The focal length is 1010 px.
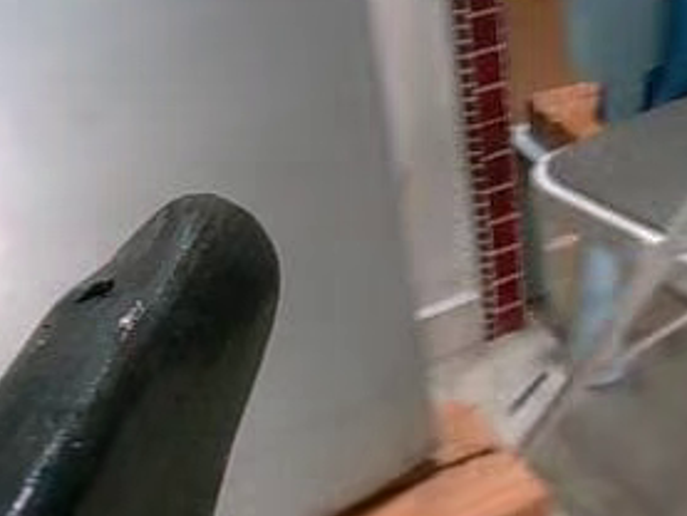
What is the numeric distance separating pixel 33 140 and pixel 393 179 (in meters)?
0.289

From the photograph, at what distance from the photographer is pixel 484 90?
1293 millimetres

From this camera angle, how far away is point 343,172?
831 mm

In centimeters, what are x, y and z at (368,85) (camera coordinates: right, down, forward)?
(2.1, -13.7, 81.2)

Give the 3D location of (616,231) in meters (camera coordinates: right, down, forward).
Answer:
(0.258, -0.025, 0.935)

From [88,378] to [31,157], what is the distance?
656 millimetres

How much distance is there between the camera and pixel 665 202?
0.937m

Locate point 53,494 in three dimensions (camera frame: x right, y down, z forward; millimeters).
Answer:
(-17, 15, 65)

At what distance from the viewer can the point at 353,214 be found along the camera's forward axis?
84.8 centimetres

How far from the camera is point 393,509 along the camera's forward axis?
0.967 meters

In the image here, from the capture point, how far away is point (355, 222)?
2.796 ft

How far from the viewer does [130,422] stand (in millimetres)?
72

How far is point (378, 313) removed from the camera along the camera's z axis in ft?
2.935

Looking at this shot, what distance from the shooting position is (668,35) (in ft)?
3.695

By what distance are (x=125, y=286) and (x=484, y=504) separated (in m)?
0.897

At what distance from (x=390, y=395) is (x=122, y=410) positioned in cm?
86.8

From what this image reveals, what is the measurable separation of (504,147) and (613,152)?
300mm

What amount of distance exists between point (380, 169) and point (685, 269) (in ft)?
0.951
